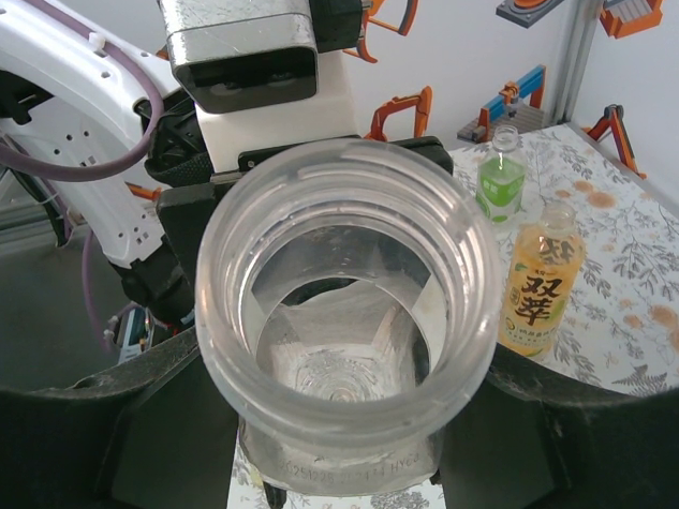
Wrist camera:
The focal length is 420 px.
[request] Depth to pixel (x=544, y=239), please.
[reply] ~38.8 centimeters.
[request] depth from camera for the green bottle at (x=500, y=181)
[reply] ~58.6 centimeters.
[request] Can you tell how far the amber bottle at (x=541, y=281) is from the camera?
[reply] ~39.8 centimeters.
